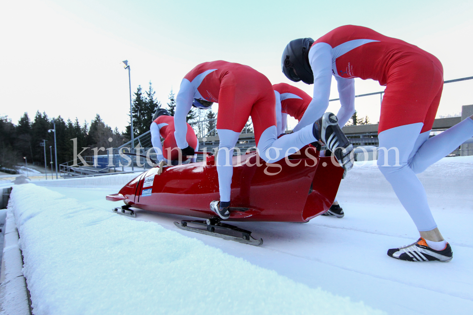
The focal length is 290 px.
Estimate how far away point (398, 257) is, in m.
1.249
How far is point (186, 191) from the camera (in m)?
2.005
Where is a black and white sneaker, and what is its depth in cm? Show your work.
Location: (421, 252)
Opposite edges: (387, 251), (452, 253)
Apparent size = √((452 − 387)² + (253 − 251)²) = 65 px
Actual size ≈ 27.8 cm
Depth = focal length × actual size ÷ apparent size = 290 × 27.8 ÷ 65 = 124.0 cm
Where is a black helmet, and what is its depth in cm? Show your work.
Location: (298, 61)
Opposite edges: (297, 39), (298, 81)
Apparent size = √((298 − 297)² + (81 − 39)²) = 42 px
Actual size ≈ 26.1 cm
Depth = focal length × actual size ÷ apparent size = 290 × 26.1 ÷ 42 = 180.2 cm
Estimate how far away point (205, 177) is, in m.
1.901
